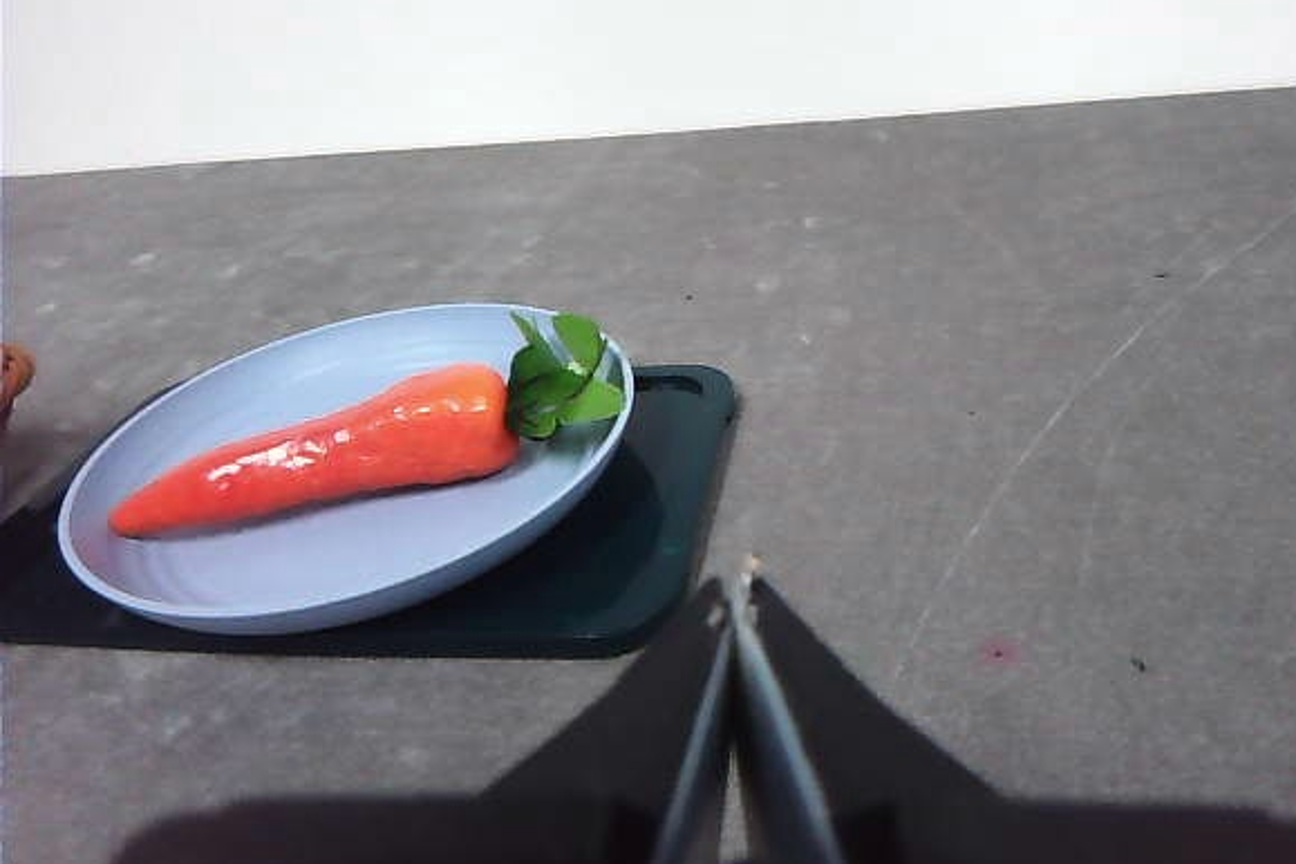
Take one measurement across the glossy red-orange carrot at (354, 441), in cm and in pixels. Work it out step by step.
Physical size: about 12.0 cm
Edge pixels: (158, 478), (504, 414)
Size in pixels = sqrt((504 - 158)^2 + (478 - 414)^2) = 352 px
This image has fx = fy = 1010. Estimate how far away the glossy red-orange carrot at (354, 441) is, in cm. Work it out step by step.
Depth = focal length * physical size / size in pixels = 1010 * 12.0 / 352 = 34.4 cm
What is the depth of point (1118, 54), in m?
0.69
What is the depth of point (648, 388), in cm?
42.9
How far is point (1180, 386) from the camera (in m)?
0.39
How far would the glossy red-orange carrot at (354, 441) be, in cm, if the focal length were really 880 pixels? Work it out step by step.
Depth = focal length * physical size / size in pixels = 880 * 12.0 / 352 = 30.0 cm
